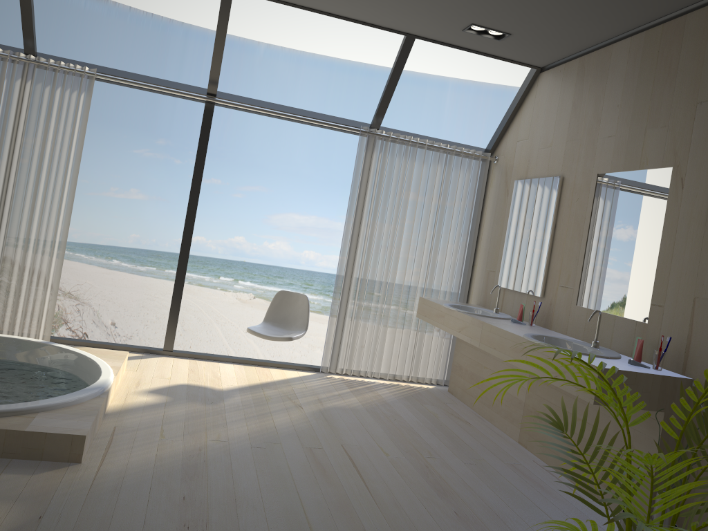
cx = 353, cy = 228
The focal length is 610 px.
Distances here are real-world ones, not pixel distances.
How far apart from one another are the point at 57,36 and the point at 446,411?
12.5m

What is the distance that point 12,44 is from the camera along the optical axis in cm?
1272

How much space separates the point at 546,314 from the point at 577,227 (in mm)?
655

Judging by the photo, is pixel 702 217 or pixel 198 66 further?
pixel 198 66

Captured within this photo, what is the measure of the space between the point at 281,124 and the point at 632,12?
12.2 m

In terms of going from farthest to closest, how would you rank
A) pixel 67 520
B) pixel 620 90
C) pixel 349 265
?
pixel 349 265 > pixel 620 90 > pixel 67 520

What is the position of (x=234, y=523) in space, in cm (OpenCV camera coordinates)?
(-47, 115, 239)

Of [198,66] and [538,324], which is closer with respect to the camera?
[538,324]

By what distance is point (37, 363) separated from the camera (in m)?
4.00

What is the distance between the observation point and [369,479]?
3.06m

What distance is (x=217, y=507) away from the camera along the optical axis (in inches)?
98.5

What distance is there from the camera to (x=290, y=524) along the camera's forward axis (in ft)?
8.08

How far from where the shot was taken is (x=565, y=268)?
413 centimetres

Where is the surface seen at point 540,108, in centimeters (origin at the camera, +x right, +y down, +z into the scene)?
(146, -95, 481)

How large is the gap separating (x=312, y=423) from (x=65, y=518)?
5.78 feet

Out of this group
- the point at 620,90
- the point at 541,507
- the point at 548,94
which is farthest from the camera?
the point at 548,94

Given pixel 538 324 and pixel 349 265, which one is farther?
pixel 349 265

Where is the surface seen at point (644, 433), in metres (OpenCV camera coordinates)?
(1.44, 1.02, 3.04)

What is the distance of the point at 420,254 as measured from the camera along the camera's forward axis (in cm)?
526

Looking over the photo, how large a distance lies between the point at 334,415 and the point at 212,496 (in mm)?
1519

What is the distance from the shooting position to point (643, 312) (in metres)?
3.37

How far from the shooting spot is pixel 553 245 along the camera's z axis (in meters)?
4.32

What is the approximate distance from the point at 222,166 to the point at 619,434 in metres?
12.9
